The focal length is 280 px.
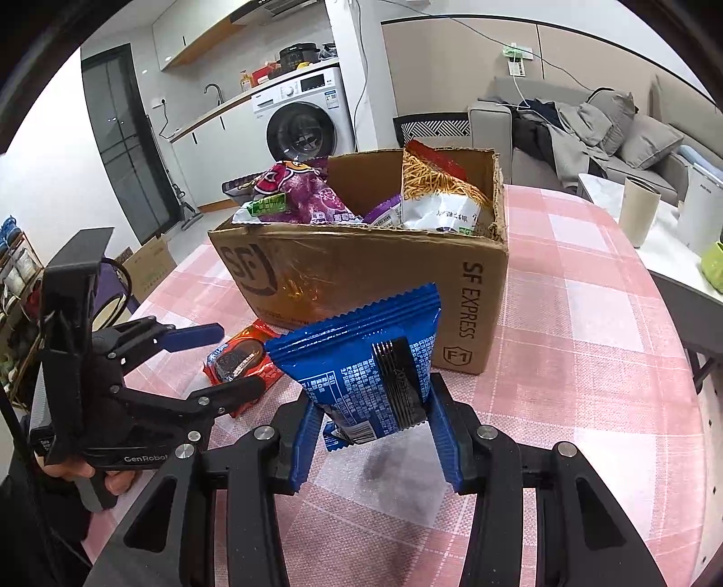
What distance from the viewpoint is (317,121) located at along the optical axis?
4.827 feet

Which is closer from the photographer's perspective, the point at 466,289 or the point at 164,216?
the point at 466,289

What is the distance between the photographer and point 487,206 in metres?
0.178

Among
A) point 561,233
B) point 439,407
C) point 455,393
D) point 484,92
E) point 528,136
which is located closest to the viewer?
point 439,407

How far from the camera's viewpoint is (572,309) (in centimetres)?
22.2

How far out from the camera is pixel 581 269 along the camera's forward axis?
0.843 feet

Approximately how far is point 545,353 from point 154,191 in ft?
10.760

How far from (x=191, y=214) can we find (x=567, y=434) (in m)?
3.330

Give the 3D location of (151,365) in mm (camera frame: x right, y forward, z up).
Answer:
(-290, 270, -68)

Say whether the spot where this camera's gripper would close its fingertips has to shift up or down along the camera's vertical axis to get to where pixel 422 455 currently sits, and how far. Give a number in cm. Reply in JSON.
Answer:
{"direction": "down", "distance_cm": 5.8}

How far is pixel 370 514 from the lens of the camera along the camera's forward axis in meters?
0.141

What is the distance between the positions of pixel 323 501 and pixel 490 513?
0.143 m

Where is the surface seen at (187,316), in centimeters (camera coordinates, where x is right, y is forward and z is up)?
(-26.0, 32.4, -0.5)

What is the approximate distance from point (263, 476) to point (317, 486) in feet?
0.398

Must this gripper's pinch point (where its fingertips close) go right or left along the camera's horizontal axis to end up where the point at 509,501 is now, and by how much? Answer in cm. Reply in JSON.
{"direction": "right", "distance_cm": 3.2}

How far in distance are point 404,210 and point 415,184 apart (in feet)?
0.067

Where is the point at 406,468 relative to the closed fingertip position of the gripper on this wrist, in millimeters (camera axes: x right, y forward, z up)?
(20, 31, -64)

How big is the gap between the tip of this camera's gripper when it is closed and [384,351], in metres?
0.040

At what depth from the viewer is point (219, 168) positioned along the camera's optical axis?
202.6 centimetres

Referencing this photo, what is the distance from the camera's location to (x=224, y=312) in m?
0.309

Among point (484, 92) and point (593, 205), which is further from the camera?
point (484, 92)

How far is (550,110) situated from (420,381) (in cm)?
182.9

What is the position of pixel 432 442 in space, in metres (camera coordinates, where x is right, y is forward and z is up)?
(0.039, 0.169, -0.086)

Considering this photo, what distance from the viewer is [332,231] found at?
0.148 metres

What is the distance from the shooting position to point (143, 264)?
3.932ft

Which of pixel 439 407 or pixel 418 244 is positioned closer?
pixel 439 407

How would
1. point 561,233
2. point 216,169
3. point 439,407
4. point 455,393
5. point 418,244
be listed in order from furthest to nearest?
point 216,169, point 561,233, point 455,393, point 418,244, point 439,407
